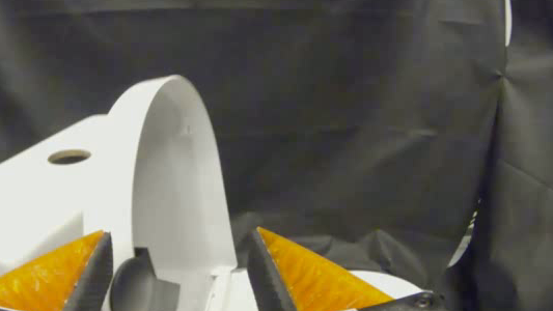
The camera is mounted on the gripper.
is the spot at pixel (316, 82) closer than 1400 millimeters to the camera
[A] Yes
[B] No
[A] Yes
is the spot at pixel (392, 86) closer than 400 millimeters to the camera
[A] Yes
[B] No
[B] No
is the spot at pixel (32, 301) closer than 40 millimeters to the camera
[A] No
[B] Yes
[A] No
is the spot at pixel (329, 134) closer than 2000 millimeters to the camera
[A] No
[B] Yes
[B] Yes
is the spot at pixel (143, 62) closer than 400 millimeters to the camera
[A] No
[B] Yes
[A] No
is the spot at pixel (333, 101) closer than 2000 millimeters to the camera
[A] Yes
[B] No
[A] Yes
